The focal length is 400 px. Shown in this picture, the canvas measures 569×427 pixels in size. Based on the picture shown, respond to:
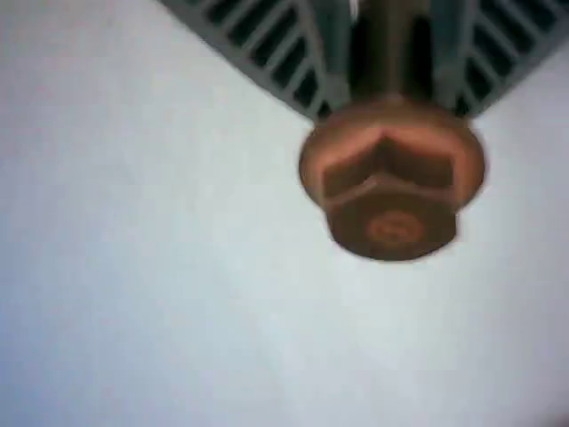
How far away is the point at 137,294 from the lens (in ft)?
0.611

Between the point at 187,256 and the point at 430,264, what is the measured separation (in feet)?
0.350

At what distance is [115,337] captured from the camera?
0.198 metres

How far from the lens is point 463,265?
0.582 ft

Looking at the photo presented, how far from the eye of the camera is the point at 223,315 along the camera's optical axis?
192mm

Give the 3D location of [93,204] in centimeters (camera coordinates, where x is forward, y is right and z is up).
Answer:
(16.6, -7.4, 0.2)

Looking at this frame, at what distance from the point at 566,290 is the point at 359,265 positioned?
3.75 inches

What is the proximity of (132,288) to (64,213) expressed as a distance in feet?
0.146

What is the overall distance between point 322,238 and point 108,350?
0.121 m

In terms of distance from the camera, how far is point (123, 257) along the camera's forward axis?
0.178 meters

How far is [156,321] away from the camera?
193mm

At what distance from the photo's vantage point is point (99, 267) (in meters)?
0.180

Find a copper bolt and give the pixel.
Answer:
[391, 183]

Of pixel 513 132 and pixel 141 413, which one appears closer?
pixel 513 132

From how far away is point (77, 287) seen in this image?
185mm

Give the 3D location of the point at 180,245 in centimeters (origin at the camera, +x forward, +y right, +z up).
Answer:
(17.5, -4.1, -1.6)
